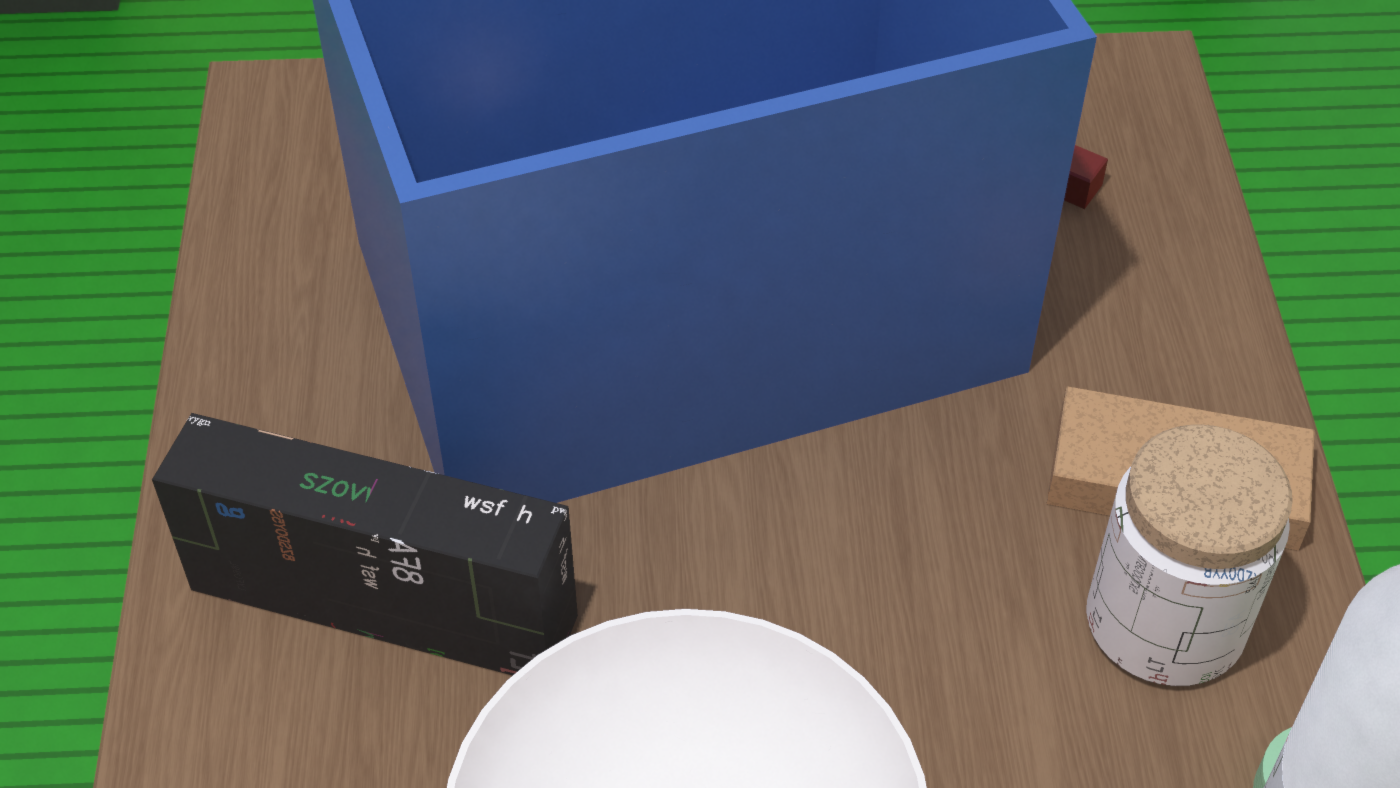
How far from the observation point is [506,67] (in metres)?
0.989

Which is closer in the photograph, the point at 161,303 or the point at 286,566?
the point at 286,566

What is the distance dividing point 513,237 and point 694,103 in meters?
0.275

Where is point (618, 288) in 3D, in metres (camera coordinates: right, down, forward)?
(-0.035, -0.045, 0.847)

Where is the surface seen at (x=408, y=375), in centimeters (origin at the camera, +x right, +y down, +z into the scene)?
(-14.2, -0.9, 95.9)

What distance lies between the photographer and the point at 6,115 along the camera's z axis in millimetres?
2095

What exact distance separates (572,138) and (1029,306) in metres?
0.258

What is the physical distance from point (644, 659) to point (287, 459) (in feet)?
0.581

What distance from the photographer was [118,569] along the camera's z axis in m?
1.729

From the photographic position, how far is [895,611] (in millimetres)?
910

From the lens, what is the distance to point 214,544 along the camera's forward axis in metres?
0.876

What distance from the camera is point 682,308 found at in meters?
0.872

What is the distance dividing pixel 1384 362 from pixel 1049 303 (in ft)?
3.190

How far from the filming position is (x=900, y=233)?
2.899 ft

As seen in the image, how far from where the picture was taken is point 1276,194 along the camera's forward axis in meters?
2.024

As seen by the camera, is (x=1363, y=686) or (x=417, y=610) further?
(x=417, y=610)

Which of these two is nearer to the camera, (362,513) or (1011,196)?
(362,513)

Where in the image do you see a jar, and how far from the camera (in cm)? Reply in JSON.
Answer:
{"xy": [1189, 554], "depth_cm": 80.8}
